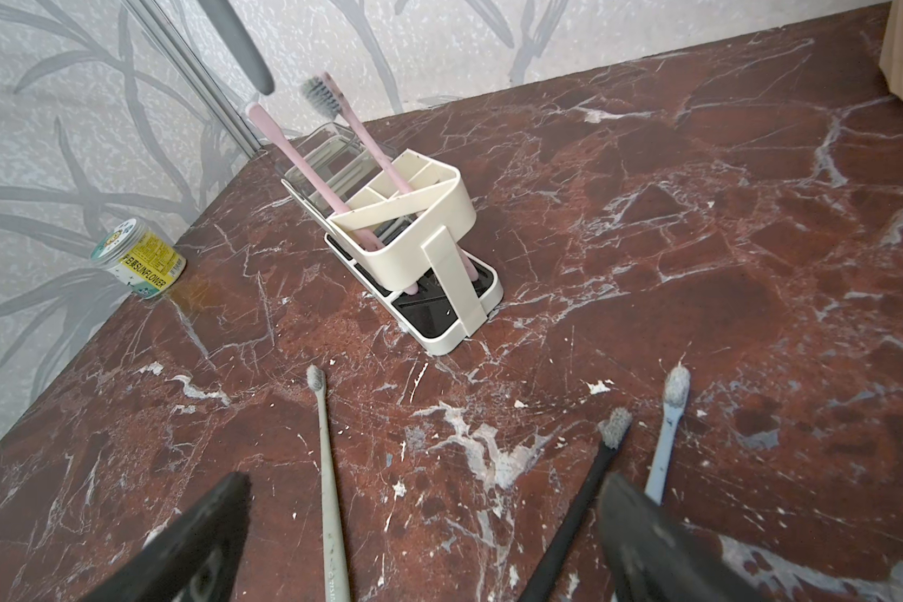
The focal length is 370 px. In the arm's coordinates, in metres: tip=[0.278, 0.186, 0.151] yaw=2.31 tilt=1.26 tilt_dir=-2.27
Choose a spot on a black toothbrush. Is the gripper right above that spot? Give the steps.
Black toothbrush: at (561, 546)
Where the gripper would land: (530, 572)
Error right in the picture ≈ 0.017 m
Error up in the picture ≈ 0.010 m
Picture right, in the arm's axes = (cos(yaw), sin(yaw)) = (cos(2.31), sin(2.31)) = (-0.674, 0.739)
Picture up, in the arm's axes = (-sin(yaw), cos(yaw)) = (-0.739, -0.674)
Move = error right · picture right + error up · picture up = 0.017 · (-0.674, 0.739) + 0.010 · (-0.739, -0.674) = (-0.019, 0.006) m
Target = tip + move = (0.278, 0.186) + (-0.019, 0.006) = (0.259, 0.192) m
Distance to move = √((-0.019)² + 0.006²) = 0.01992 m
Lined up (within 0.02 m)? 0.01992 < 0.02, so yes
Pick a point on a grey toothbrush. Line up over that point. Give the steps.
Grey toothbrush: at (337, 557)
Where the gripper would land: (530, 572)
Error right in the picture ≈ -0.115 m
Error up in the picture ≈ 0.012 m
Picture right, in the arm's axes = (cos(yaw), sin(yaw)) = (cos(2.31), sin(2.31)) = (-0.674, 0.739)
Picture up, in the arm's axes = (-sin(yaw), cos(yaw)) = (-0.739, -0.674)
Move = error right · picture right + error up · picture up = -0.115 · (-0.674, 0.739) + 0.012 · (-0.739, -0.674) = (0.069, -0.093) m
Target = tip + move = (0.278, 0.186) + (0.069, -0.093) = (0.347, 0.093) m
Distance to move = √(0.069² + (-0.093)²) = 0.116 m
Lined up to begin with (within 0.02 m)? 0.116 ≥ 0.02, so no
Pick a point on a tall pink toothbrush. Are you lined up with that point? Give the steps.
Tall pink toothbrush: at (319, 89)
Where the gripper would land: (530, 572)
Error right in the picture ≈ -0.040 m
Error up in the picture ≈ 0.174 m
Picture right, in the arm's axes = (cos(yaw), sin(yaw)) = (cos(2.31), sin(2.31)) = (-0.674, 0.739)
Picture up, in the arm's axes = (-sin(yaw), cos(yaw)) = (-0.739, -0.674)
Move = error right · picture right + error up · picture up = -0.040 · (-0.674, 0.739) + 0.174 · (-0.739, -0.674) = (-0.102, -0.147) m
Target = tip + move = (0.278, 0.186) + (-0.102, -0.147) = (0.176, 0.039) m
Distance to move = √((-0.102)² + (-0.147)²) = 0.179 m
Lined up (within 0.02 m)? 0.179 ≥ 0.02, so no
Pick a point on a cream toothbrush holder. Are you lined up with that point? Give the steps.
Cream toothbrush holder: at (420, 221)
Where the gripper would land: (530, 572)
Error right in the picture ≈ -0.014 m
Error up in the picture ≈ 0.147 m
Picture right, in the arm's axes = (cos(yaw), sin(yaw)) = (cos(2.31), sin(2.31)) = (-0.674, 0.739)
Picture up, in the arm's axes = (-sin(yaw), cos(yaw)) = (-0.739, -0.674)
Move = error right · picture right + error up · picture up = -0.014 · (-0.674, 0.739) + 0.147 · (-0.739, -0.674) = (-0.099, -0.109) m
Target = tip + move = (0.278, 0.186) + (-0.099, -0.109) = (0.179, 0.077) m
Distance to move = √((-0.099)² + (-0.109)²) = 0.147 m
Lined up (within 0.02 m)? 0.147 ≥ 0.02, so no
